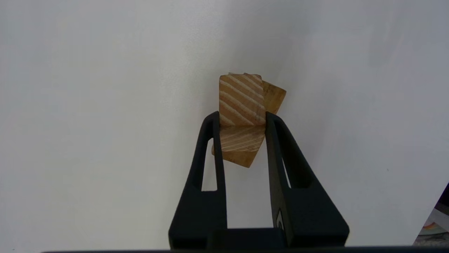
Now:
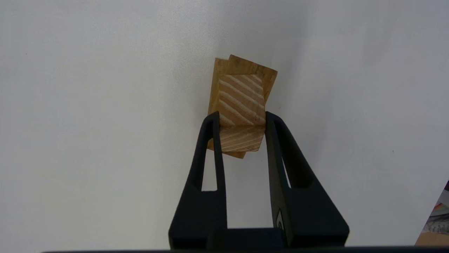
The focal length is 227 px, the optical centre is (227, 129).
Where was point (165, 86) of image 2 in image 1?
[177, 93]
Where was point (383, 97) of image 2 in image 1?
[382, 115]
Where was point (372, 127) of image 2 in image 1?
[370, 142]
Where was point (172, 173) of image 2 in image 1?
[177, 177]
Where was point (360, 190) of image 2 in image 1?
[356, 202]
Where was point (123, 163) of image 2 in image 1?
[130, 165]
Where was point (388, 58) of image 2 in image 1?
[388, 78]
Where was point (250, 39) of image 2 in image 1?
[260, 54]
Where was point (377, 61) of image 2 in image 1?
[378, 81]
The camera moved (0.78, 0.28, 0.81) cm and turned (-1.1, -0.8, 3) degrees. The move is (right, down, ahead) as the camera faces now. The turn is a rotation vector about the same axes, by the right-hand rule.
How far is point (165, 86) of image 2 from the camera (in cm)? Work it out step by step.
Match in image 1: (177, 93)
Lens distortion: small
Corrected for the turn = (177, 93) rotated by (1.1, 0.8, -3) degrees = (178, 91)
Disparity in x = 178 - 165 = 13 px
Pixels from centre = 178 - 227 = -49 px
Depth = (focal length * move right - pixels from centre * move ahead) / disparity = (227 * 0.78 - (-49) * 0.81) / 13 = (177.06 - (-39.69)) / 13 = 216.75 / 13 = 16.7 cm
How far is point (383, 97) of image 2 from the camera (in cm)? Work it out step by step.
Match in image 1: (382, 115)
Lens distortion: small
Corrected for the turn = (382, 115) rotated by (1.1, 0.8, -3) degrees = (386, 102)
Disparity in y = 102 - 97 = 5 px, too small to triangulate
Estimated depth ≈ 18.1 cm
